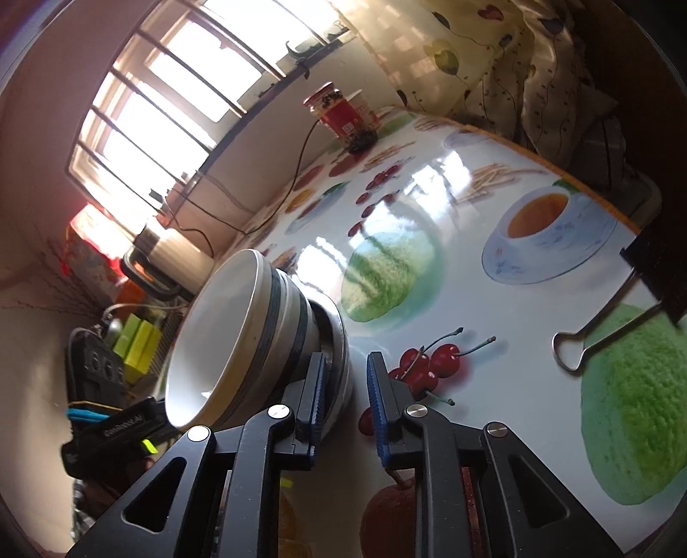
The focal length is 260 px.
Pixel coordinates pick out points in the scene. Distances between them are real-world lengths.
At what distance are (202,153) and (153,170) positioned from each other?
0.191 meters

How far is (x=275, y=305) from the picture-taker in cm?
10.9

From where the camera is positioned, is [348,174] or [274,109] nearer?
[348,174]

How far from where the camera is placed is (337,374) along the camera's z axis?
0.126 metres

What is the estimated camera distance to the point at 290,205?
504mm

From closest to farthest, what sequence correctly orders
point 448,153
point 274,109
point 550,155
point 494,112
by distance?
point 448,153 → point 550,155 → point 494,112 → point 274,109

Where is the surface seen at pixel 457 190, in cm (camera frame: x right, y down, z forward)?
(9.4, -8.3, 19.2)

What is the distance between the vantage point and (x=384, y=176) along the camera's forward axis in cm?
29.5

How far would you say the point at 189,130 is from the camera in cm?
56.7

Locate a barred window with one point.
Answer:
(171, 99)

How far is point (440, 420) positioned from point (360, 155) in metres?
0.433

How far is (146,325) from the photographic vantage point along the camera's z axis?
605mm

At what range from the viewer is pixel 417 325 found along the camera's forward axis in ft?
0.500

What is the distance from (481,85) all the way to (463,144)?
0.841ft

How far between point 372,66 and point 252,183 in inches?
17.72

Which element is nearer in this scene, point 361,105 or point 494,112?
point 494,112

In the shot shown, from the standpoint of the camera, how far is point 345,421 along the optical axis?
14.5cm

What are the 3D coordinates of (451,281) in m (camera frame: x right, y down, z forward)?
(0.067, -0.005, 0.152)
